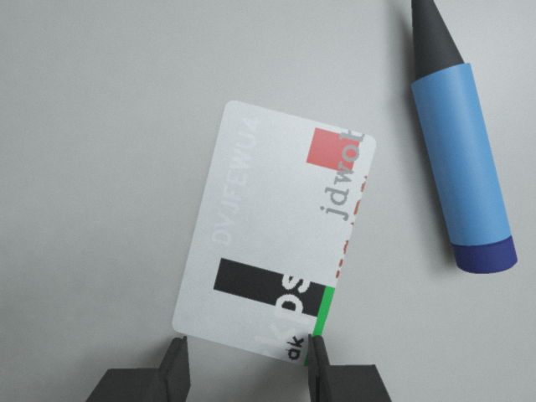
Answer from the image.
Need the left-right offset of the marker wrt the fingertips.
Just about 0.064 meters right.
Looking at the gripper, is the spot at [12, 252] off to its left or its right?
Left, no doubt.
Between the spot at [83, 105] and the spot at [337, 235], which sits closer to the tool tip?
Nearer: the spot at [337, 235]
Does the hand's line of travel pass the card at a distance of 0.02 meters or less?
no
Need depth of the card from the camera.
The camera is 0.119 meters from the card.
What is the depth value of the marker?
Looks like 0.100 meters.
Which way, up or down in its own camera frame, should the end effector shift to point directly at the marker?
Up.
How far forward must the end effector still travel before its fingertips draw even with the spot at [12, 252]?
Approximately 0.010 meters.
